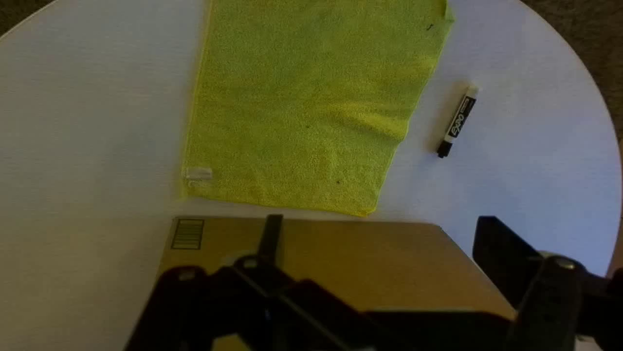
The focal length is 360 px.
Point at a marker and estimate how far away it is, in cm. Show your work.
Position in the image: (468, 100)
Opposite edges: (439, 157), (475, 87)
Size in pixels = √((475 − 439)² + (157 − 87)²) = 79 px
True size ≈ 11.8 cm
Distance from the camera = focal length × true size / size in pixels = 360 × 11.8 / 79 = 53.8 cm
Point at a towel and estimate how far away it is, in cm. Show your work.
Position in the image: (317, 66)
Opposite edges: (195, 85), (414, 109)
Size in pixels = √((414 − 195)² + (109 − 85)²) = 220 px
True size ≈ 31.7 cm
Distance from the camera = focal length × true size / size in pixels = 360 × 31.7 / 220 = 51.9 cm
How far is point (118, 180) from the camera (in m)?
0.512
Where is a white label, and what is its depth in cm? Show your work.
Position in the image: (197, 173)
Opposite edges: (186, 173), (212, 173)
Size in pixels = 212 − 186 = 26 px
True size ≈ 3.7 cm
Distance from the camera = focal length × true size / size in pixels = 360 × 3.7 / 26 = 51.2 cm
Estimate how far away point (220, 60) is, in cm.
46.7
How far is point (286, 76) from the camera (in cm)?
49.0
